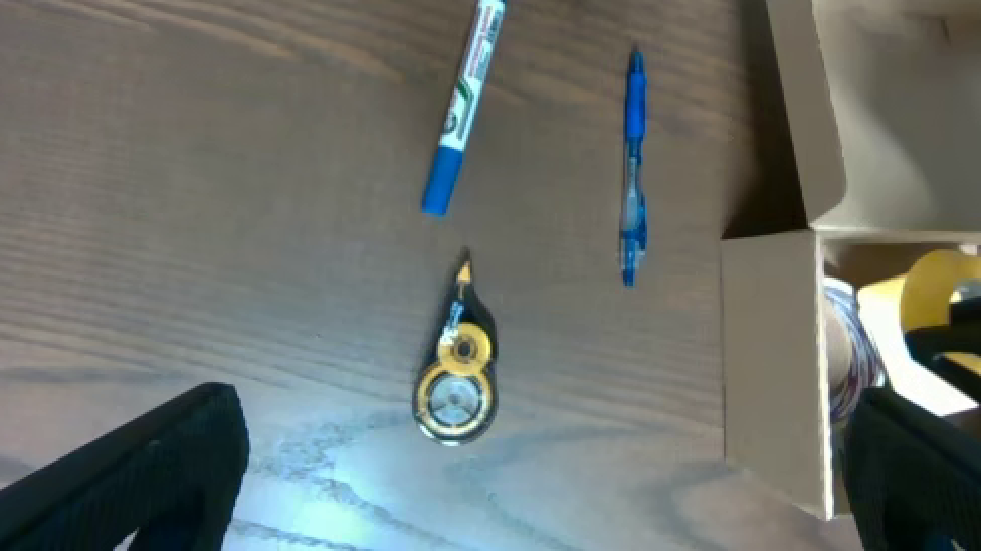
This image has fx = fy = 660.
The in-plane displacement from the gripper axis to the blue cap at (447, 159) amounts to 0.052 m to the left and 0.076 m down.
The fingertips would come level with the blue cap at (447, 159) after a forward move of 0.270 m.
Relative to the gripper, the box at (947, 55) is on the right.
